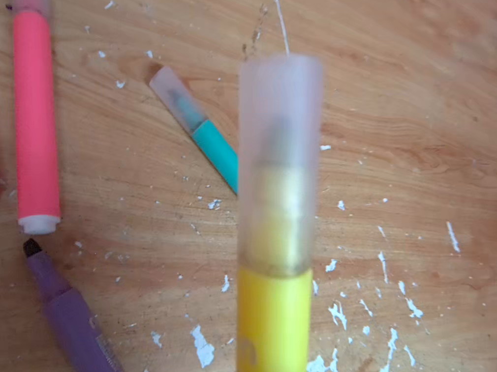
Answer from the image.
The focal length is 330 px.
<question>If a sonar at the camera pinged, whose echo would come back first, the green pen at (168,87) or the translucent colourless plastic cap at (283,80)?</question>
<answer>the translucent colourless plastic cap</answer>
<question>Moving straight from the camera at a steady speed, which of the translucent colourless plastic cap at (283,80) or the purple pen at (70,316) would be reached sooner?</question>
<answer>the translucent colourless plastic cap</answer>
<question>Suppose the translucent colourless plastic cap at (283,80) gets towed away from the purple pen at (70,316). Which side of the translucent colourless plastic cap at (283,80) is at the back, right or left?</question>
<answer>left</answer>
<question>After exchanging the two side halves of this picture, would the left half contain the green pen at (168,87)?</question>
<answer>no</answer>
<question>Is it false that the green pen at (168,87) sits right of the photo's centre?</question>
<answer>yes</answer>
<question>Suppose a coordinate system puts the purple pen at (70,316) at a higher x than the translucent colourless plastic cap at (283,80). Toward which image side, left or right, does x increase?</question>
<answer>left</answer>
